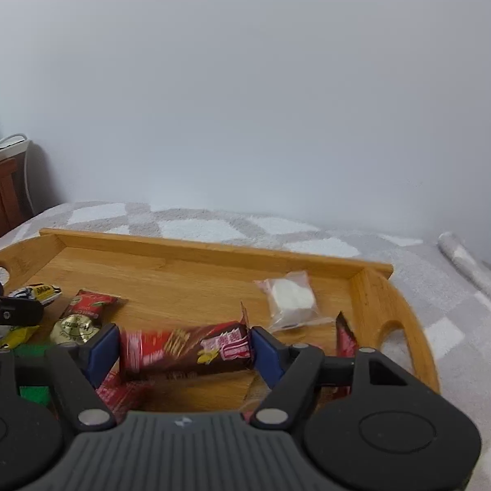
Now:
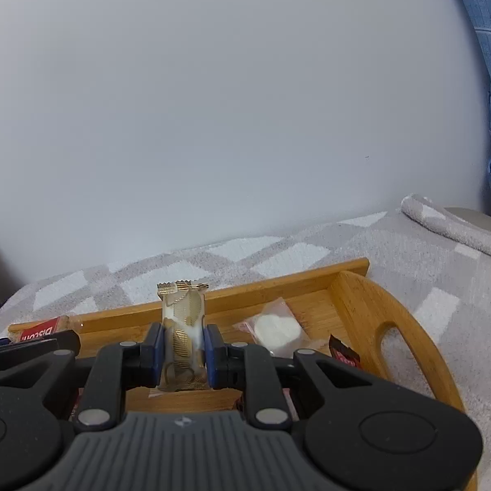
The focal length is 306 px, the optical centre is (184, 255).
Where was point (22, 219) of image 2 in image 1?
[81, 140]
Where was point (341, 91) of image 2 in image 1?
[414, 113]
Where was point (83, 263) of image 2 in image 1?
[126, 197]
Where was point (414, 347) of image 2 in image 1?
[413, 349]
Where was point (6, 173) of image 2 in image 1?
[78, 93]
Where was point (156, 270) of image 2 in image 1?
[195, 220]
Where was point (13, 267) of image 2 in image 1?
[58, 183]
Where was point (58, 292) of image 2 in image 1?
[95, 214]
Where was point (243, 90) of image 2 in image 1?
[324, 81]
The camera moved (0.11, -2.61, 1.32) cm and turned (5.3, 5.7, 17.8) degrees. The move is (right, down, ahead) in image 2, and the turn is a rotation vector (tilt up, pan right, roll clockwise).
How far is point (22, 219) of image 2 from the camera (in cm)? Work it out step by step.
Same point in image 1: (81, 140)
Lens distortion: too large to triangulate
Depth by eye: about 48.8 cm
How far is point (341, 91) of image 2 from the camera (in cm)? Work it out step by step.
Same point in image 1: (414, 113)
Lens distortion: too large to triangulate
Depth by eye: about 32.9 cm
